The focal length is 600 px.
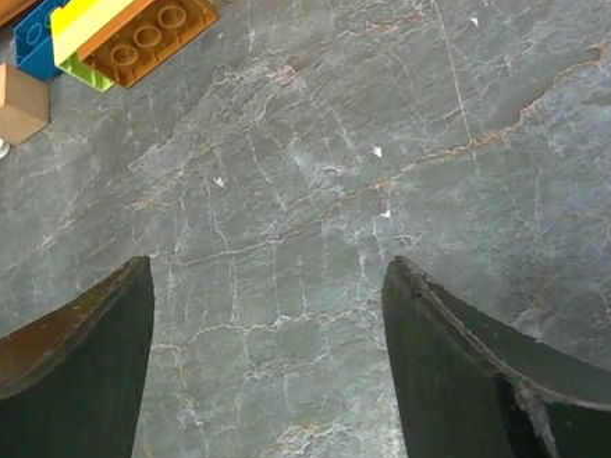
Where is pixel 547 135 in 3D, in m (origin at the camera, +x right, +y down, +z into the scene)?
(0.075, -0.029, 0.189)

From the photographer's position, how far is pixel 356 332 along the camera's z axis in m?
0.205

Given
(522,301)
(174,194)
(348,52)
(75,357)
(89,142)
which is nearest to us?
(75,357)

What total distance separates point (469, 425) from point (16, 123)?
1.029 feet

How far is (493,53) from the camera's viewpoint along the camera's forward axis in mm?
205

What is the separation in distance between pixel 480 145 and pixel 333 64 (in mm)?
72

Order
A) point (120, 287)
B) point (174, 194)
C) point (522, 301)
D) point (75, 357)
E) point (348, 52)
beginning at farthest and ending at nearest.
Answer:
1. point (174, 194)
2. point (348, 52)
3. point (522, 301)
4. point (120, 287)
5. point (75, 357)

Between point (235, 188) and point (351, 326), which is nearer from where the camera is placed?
point (351, 326)

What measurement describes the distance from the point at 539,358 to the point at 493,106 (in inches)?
5.15

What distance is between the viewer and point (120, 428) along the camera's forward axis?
0.373 feet

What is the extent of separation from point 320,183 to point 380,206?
0.027 meters

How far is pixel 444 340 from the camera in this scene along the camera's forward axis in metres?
0.096

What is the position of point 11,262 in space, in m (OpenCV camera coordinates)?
(-0.159, 0.018, 0.317)

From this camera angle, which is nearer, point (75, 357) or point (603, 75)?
point (75, 357)

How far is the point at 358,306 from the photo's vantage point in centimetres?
20.7

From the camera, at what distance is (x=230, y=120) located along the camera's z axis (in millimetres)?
260

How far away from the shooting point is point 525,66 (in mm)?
198

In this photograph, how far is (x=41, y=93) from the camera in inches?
13.18

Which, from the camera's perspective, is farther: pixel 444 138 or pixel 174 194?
pixel 174 194

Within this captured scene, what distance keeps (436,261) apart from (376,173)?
1.56 inches

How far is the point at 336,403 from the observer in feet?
0.665

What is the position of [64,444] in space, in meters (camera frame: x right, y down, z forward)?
(-0.034, 0.030, 0.084)

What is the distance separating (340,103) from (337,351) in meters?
0.093
